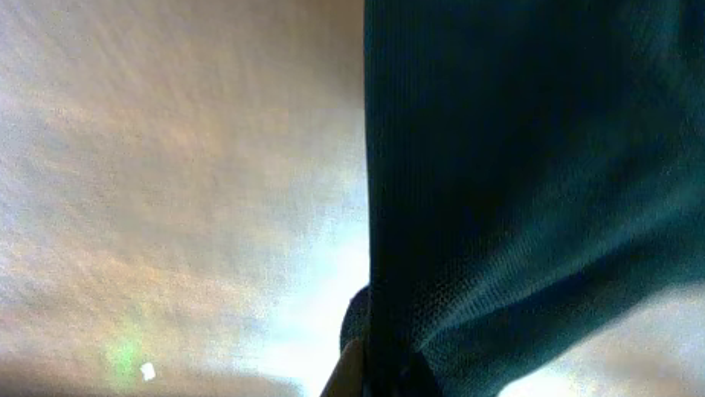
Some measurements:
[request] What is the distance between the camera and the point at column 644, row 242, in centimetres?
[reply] Approx. 24.3 centimeters
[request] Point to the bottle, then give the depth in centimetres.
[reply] No bottle visible
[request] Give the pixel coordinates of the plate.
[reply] Plate not visible
